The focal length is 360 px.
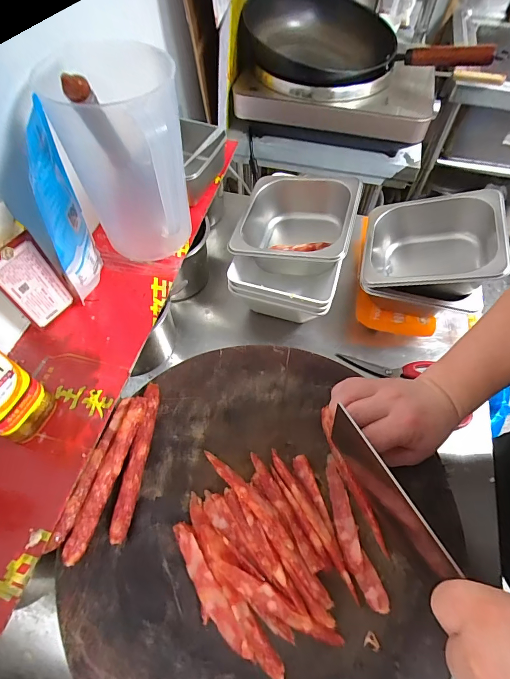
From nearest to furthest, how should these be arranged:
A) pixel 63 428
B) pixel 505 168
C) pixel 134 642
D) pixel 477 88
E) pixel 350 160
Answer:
pixel 134 642 < pixel 63 428 < pixel 350 160 < pixel 477 88 < pixel 505 168

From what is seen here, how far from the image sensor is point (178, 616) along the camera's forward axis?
0.317 metres

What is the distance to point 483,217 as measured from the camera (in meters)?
0.497

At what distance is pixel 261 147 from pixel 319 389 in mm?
669

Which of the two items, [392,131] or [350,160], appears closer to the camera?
[392,131]

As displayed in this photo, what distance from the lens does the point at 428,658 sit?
30.4cm

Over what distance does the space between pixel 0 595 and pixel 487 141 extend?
1.498 m

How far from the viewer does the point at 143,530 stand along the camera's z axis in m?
0.350

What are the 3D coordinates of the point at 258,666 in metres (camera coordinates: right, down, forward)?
(0.003, 0.270, 0.298)

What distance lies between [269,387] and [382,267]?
29.1 cm

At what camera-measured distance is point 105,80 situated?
45.7cm

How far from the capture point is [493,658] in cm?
18.7

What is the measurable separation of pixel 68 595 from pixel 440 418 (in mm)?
377

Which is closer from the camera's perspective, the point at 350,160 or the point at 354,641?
the point at 354,641

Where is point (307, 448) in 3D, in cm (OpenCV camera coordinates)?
(5.6, 11.7, 38.8)

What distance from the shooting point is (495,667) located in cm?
18.5

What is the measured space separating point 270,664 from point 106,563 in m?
0.165

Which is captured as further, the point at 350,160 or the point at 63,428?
the point at 350,160

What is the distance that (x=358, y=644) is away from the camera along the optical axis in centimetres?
30.8

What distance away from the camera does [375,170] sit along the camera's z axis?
2.764 ft

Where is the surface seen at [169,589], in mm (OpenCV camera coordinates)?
(-77, 226, 327)

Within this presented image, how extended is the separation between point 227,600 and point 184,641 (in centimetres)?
5.1

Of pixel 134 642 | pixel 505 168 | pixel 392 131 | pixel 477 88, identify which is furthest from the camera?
pixel 505 168
